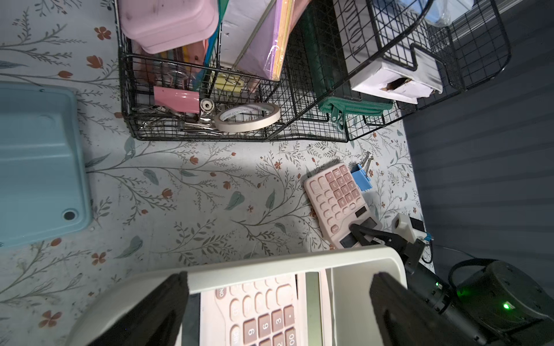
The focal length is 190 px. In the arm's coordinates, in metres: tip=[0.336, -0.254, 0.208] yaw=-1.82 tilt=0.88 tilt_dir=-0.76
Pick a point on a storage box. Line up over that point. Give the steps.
Storage box: at (270, 263)
Going straight down, the gripper lands at: (241, 267)
Gap right in the picture ≈ 0.023 m
Gap up in the picture ≈ 0.001 m
Picture right, in the arm's axes = (cos(yaw), sin(yaw)) = (cos(-1.82), sin(-1.82)) = (-0.247, -0.969)
Picture up, in the arm's axes = (-sin(yaw), cos(yaw)) = (0.969, -0.247)
Move = gap right × picture right + gap up × picture up = 0.023 × (-0.247, -0.969) + 0.001 × (0.969, -0.247) = (-0.005, -0.023) m
New position = tip + move = (0.336, -0.254) + (-0.005, -0.023) = (0.331, -0.277) m
Length of the move = √((-0.005)² + (-0.023)²) = 0.024 m
Lined up before moving (within 0.02 m)? 0.024 ≥ 0.02, so no
